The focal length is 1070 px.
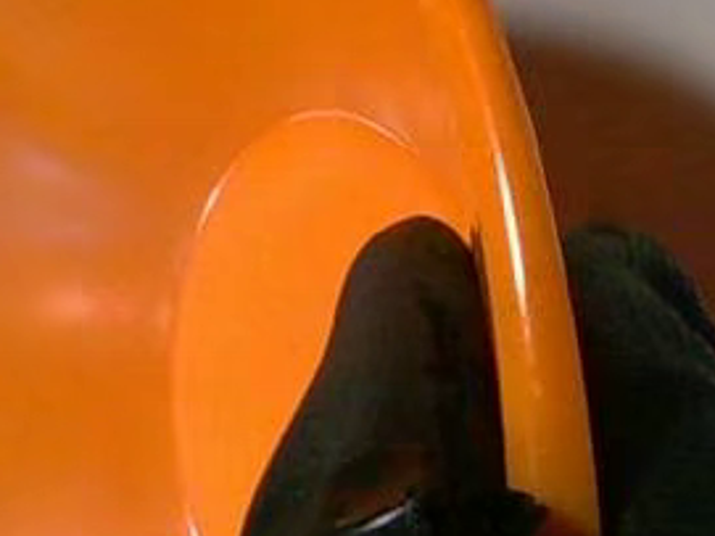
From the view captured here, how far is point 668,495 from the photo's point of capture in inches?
2.47

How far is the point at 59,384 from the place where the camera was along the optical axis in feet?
0.697

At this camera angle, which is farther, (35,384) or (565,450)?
(35,384)

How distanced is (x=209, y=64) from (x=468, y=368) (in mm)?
118

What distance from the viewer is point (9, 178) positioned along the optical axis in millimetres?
205

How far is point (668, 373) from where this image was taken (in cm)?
6.9

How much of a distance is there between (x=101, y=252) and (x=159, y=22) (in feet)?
0.170

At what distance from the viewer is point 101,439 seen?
0.688 feet

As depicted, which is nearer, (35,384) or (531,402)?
(531,402)

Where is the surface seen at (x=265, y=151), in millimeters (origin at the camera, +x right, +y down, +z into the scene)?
(-16, -20, 182)

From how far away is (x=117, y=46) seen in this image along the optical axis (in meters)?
0.184

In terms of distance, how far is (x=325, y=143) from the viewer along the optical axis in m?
0.166

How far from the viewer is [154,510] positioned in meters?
0.204

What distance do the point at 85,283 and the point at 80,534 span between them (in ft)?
0.153

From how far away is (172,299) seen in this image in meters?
0.206

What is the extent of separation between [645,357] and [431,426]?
1.5 centimetres

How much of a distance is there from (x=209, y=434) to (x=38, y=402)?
39mm

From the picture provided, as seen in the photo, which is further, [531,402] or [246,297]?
[246,297]

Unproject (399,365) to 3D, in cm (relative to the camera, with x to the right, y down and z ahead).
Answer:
(0.3, 0.6, 7.1)

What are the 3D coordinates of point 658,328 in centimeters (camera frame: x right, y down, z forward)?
(2.0, 0.4, 7.2)

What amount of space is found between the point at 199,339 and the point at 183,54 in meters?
0.053
